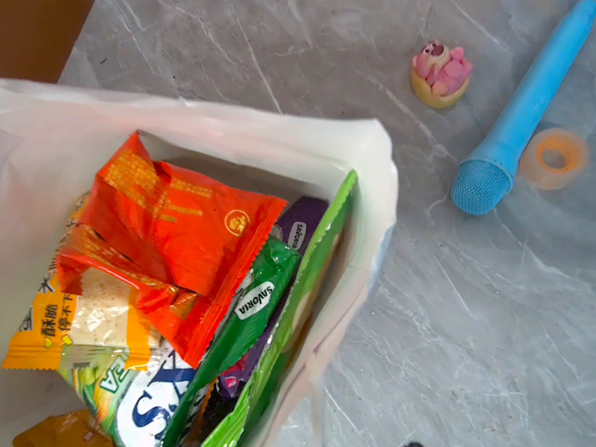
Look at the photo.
Question: Moving the small orange packet seen at x=171, y=231 only sideways to close the gap with the small pink toy seen at x=442, y=68, does it go right or left?
Answer: right

Question: If the small orange packet seen at x=171, y=231 must end up exactly halfway across the photo, which way does it travel, right or left?
Answer: right

